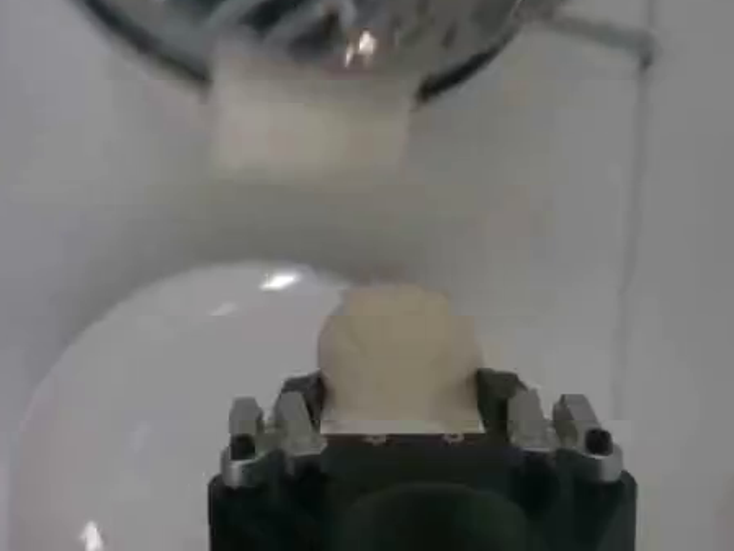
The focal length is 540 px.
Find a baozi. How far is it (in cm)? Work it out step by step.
Location: (394, 350)
Edges: (317, 359), (481, 359)
Span in pixels = 481 - 317 = 164 px
True span ≈ 6.1 cm
Depth = focal length × true span / span in pixels = 540 × 6.1 / 164 = 20.1 cm
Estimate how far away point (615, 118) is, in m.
0.48
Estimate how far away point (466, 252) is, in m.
0.45
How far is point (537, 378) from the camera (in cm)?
45.9
